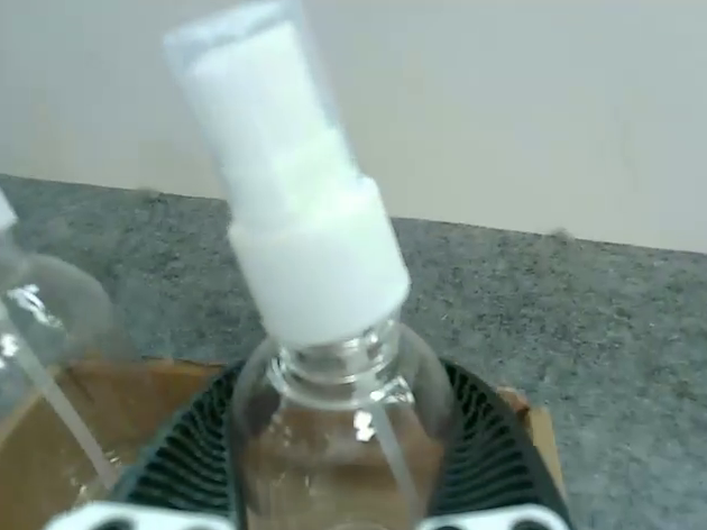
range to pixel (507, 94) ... 23 centimeters
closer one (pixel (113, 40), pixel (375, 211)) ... pixel (375, 211)
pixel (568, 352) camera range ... 21 centimeters
